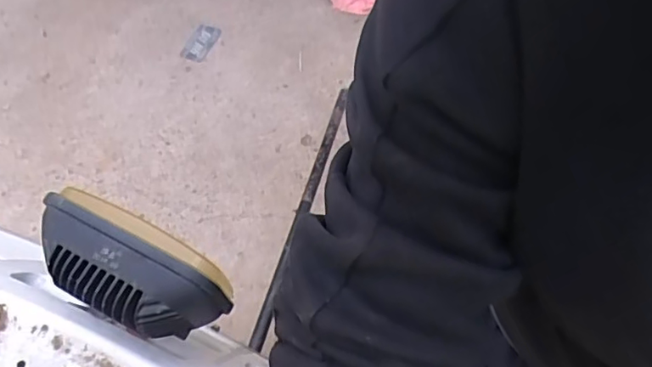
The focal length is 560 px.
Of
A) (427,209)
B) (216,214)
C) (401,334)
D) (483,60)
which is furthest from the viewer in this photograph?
(216,214)

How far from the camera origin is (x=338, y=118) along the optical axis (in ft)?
5.003

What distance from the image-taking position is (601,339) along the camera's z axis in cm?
27.1

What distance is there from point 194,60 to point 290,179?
63.3 centimetres

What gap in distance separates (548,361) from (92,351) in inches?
15.16

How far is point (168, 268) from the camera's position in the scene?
388 millimetres

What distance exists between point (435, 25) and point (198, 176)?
1.379m

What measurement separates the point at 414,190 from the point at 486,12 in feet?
0.267

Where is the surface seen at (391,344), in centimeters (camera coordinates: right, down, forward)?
(3.2, 7.9, 27.2)

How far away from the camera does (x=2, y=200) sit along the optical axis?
5.288 ft

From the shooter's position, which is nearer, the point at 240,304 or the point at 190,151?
the point at 240,304

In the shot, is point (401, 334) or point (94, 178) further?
point (94, 178)

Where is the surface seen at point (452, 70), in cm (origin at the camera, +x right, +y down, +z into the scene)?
(5.1, -4.6, 22.4)

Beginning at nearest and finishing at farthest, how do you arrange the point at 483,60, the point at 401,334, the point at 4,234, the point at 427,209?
1. the point at 483,60
2. the point at 427,209
3. the point at 401,334
4. the point at 4,234

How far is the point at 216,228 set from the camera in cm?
146.7

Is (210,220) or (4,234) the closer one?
(4,234)

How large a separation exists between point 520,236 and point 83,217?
0.303m

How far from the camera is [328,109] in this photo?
1.659m

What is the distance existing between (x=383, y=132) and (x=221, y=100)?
55.62 inches

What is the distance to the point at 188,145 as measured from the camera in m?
1.636

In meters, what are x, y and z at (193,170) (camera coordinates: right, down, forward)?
(-0.367, -0.037, 1.549)

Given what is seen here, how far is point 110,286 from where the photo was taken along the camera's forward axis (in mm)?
390

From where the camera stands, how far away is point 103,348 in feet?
1.498
